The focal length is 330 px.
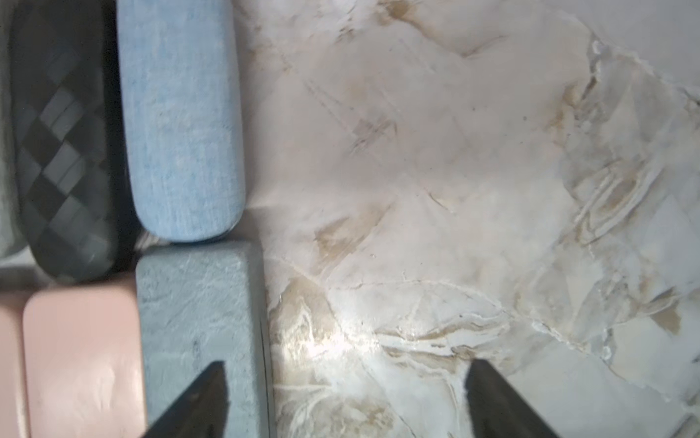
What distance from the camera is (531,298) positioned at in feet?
0.743

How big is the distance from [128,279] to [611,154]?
1.028ft

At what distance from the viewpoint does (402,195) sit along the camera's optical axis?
0.716 ft

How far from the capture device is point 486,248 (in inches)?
8.76

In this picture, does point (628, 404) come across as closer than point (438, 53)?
No

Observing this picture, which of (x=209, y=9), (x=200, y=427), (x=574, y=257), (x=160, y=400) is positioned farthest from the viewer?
(x=574, y=257)

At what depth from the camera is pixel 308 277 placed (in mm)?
223

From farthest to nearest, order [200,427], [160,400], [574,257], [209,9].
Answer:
[574,257] → [160,400] → [209,9] → [200,427]

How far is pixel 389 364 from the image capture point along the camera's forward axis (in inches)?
9.04

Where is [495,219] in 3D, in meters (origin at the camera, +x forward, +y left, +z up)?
(0.221, -0.096, 0.001)

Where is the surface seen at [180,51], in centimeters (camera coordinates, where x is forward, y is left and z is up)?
(17.1, 9.0, 8.3)

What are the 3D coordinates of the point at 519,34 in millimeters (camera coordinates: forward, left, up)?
(208, -110, 112)

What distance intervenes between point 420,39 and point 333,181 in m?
0.103

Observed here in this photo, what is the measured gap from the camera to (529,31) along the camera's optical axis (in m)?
0.208

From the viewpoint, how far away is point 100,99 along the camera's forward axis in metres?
0.176

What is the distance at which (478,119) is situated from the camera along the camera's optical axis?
0.214 m

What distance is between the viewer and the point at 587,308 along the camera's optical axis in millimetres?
228

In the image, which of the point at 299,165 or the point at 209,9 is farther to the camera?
the point at 299,165

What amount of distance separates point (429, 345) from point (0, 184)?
0.268m

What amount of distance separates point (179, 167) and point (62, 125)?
0.210ft

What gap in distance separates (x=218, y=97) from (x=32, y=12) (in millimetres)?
110

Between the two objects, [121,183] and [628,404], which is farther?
[628,404]

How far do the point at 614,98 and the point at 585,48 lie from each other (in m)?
0.036
